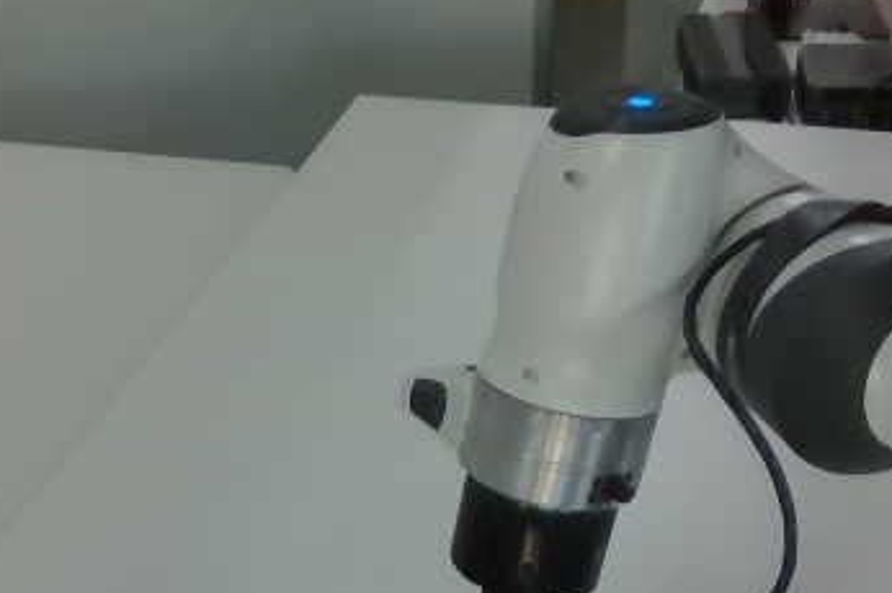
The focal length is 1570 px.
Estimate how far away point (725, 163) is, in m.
0.67
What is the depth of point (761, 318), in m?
0.66
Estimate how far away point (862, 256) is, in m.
0.64
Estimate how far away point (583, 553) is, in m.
0.74
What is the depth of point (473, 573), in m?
0.75
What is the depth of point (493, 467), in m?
0.72
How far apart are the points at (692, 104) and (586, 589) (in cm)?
22.7
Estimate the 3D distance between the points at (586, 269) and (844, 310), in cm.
10.5
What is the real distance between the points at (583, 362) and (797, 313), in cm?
9.1
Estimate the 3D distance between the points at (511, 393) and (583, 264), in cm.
6.9
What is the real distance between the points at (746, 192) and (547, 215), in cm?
9.6
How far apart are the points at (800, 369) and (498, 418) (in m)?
0.14
